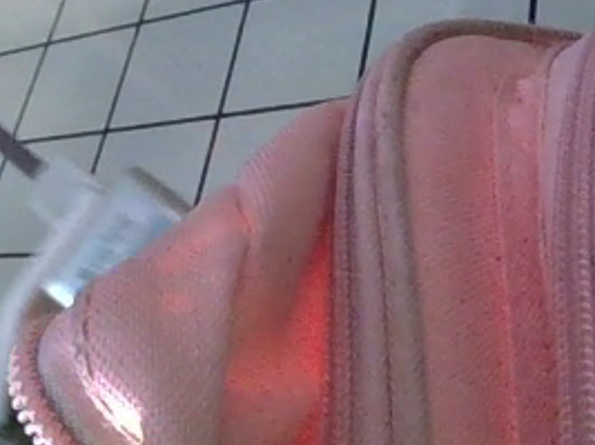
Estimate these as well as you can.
Question: So how far away from us is the surface at (335, 392) in this picture?
Answer: 0.117 m

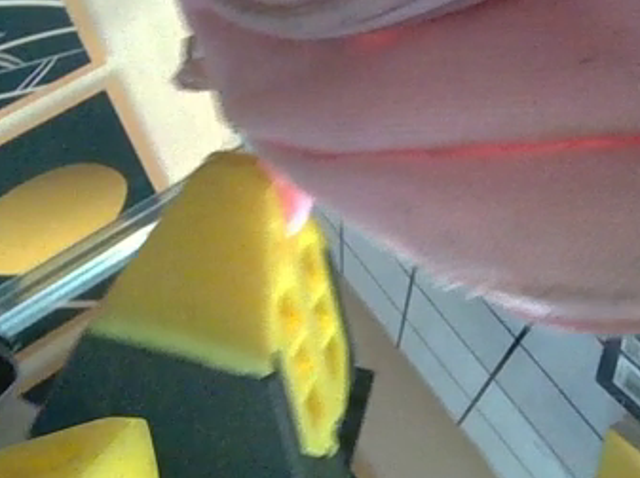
Question: So how far away from us is the surface at (302, 181) in this picture?
Answer: 0.127 m

